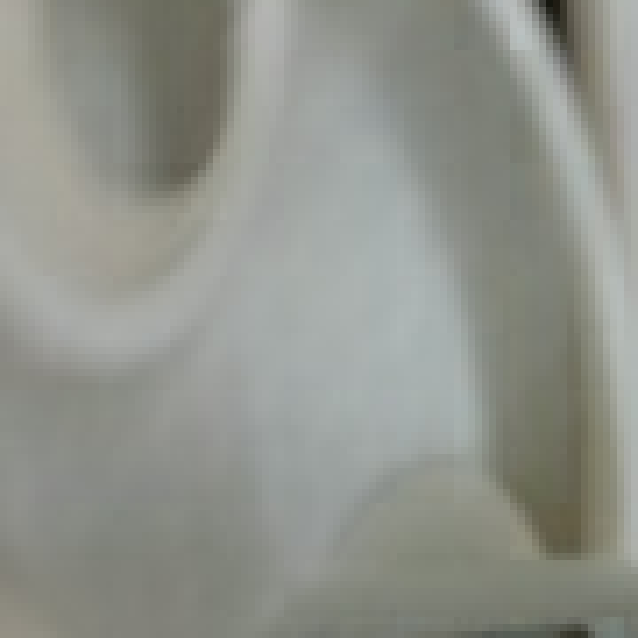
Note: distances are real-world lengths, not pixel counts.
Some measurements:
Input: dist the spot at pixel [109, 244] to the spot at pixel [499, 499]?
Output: 4.7 centimeters
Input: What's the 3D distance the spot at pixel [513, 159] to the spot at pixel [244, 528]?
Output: 4.2 centimeters
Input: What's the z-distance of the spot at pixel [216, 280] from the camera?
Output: 12.8 centimeters
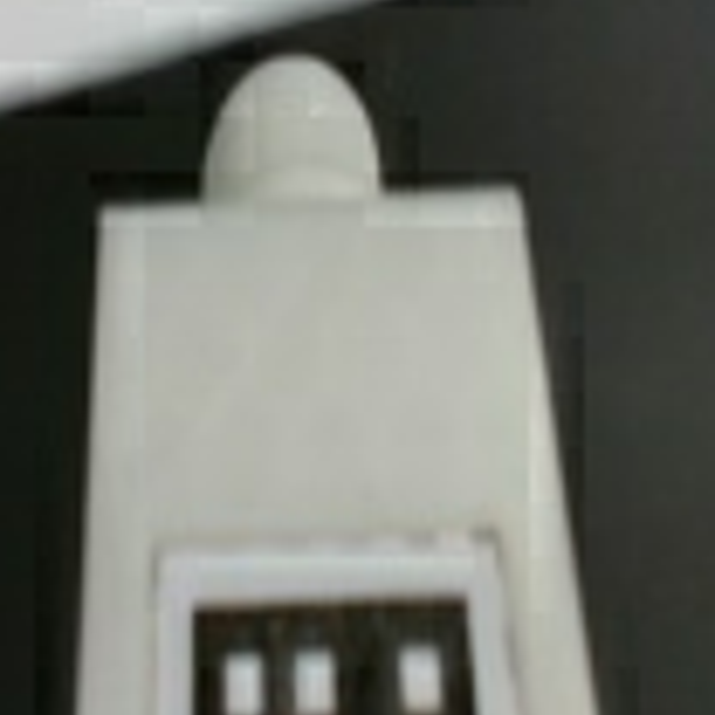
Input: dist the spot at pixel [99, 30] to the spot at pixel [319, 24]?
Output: 4.3 centimeters
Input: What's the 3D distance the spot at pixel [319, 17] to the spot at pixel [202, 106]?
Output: 2.6 centimeters
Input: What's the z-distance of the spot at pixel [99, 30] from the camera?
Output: 20.6 centimeters
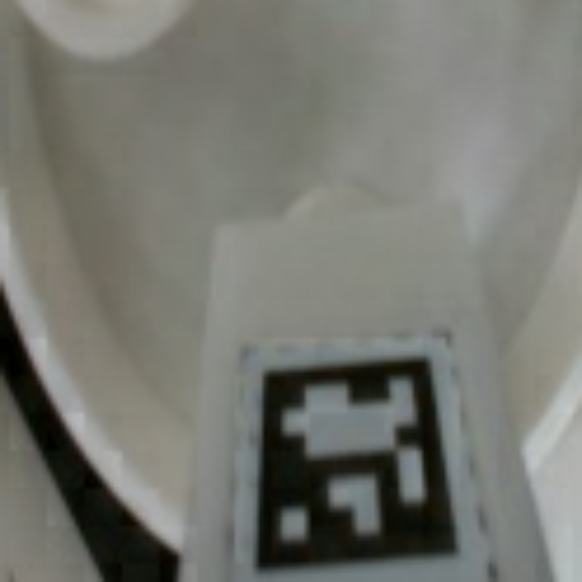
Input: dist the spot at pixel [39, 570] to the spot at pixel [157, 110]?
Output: 4.9 centimeters
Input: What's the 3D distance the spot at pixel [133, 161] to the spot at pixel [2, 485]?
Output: 4.0 centimeters
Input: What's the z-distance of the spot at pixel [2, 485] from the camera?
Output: 12.6 centimeters
